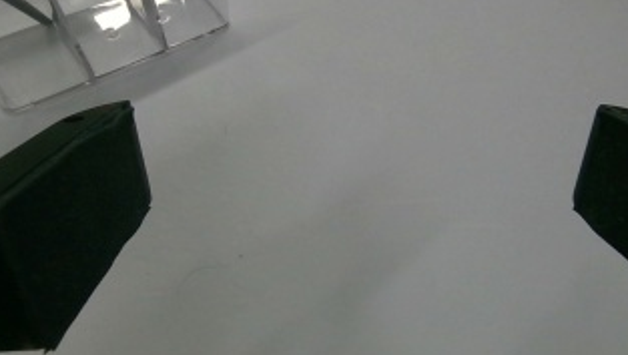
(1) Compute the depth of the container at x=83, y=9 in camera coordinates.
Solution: 20.1 cm or so.
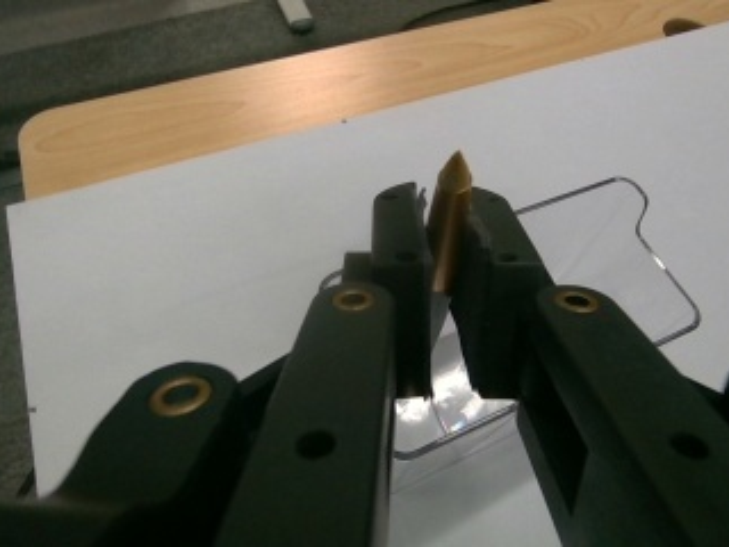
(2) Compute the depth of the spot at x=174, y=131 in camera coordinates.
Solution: 35.3 cm or so.
